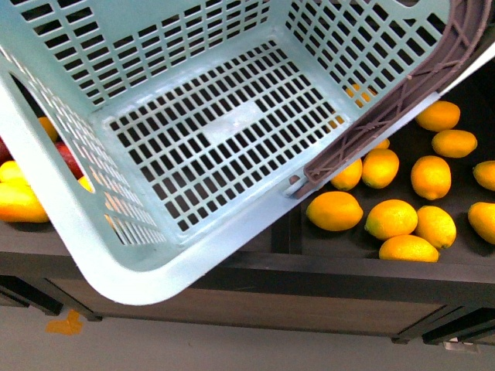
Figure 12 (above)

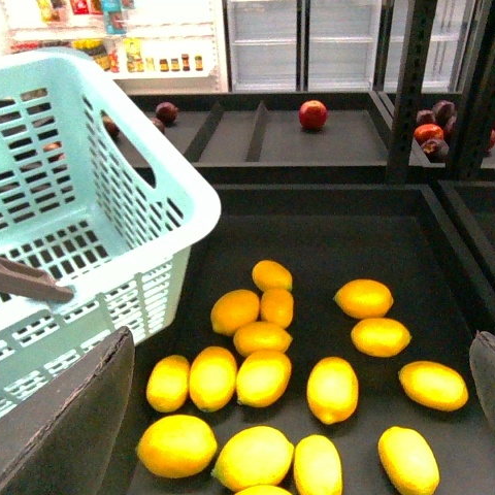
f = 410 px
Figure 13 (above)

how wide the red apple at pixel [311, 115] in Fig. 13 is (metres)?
0.096
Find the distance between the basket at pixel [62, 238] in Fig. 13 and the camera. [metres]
0.490
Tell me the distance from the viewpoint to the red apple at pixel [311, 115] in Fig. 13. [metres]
1.343
